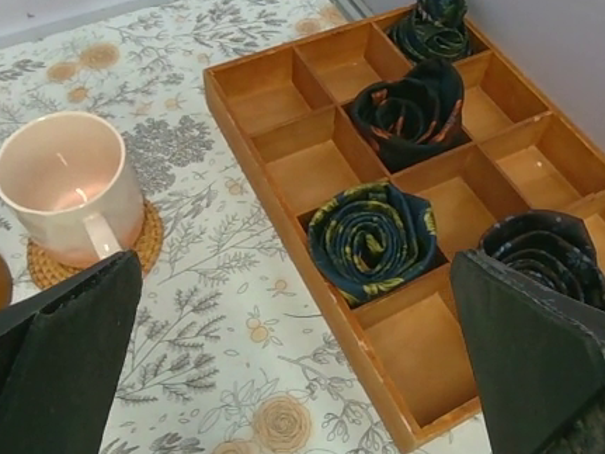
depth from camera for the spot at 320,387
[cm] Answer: Approx. 39.1 centimetres
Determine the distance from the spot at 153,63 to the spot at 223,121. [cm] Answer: Approx. 13.1 centimetres
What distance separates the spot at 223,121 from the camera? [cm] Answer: Approx. 47.9 centimetres
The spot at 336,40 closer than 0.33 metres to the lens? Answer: Nope
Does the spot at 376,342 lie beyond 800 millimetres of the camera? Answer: Nope
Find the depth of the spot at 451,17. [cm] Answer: Approx. 50.2 centimetres
